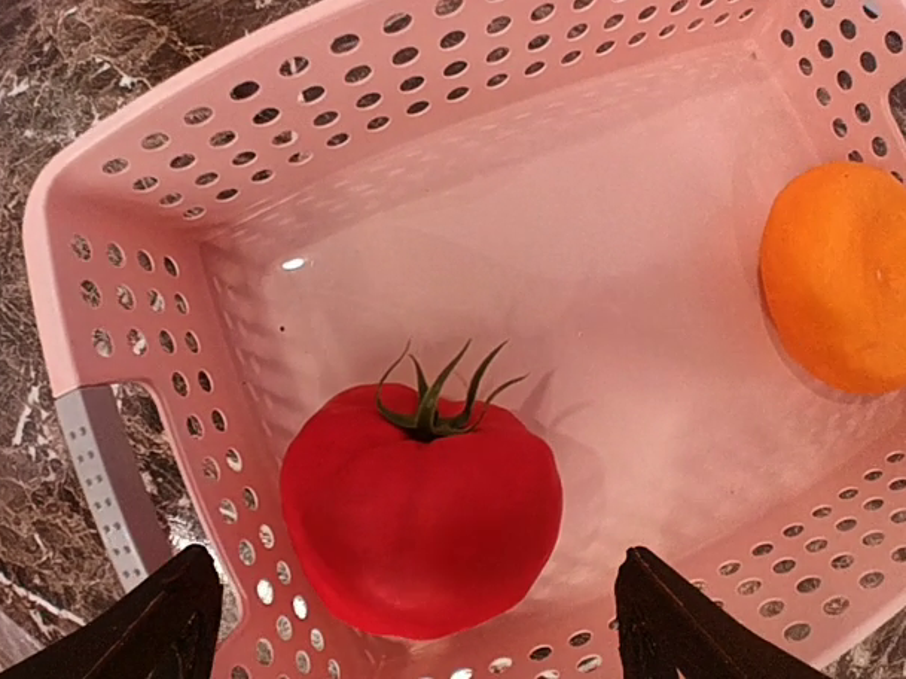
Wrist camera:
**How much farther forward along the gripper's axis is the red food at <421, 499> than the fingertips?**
approximately 22 mm

